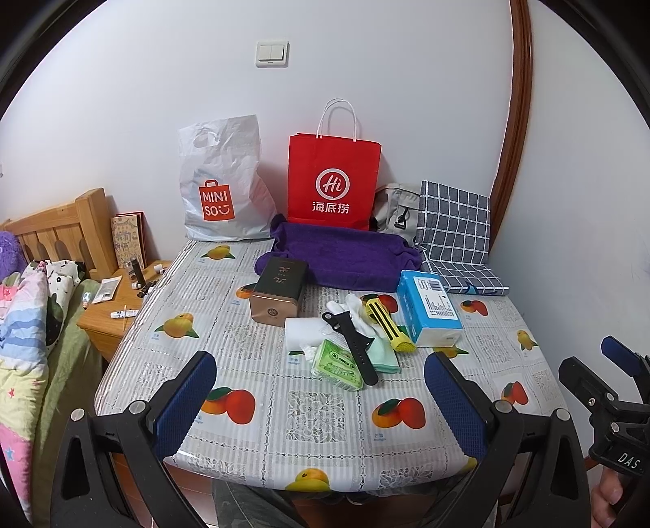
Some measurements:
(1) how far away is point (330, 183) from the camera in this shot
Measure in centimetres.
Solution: 60.1 cm, roughly.
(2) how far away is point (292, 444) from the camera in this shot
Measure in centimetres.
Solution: 27.0 cm, roughly.
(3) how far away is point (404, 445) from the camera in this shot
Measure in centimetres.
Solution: 27.5 cm, roughly.
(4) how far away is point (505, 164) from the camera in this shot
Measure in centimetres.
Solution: 61.6 cm, roughly.
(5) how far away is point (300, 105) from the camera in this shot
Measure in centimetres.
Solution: 57.1 cm, roughly.
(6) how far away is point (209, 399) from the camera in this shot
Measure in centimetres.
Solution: 30.4 cm, roughly.
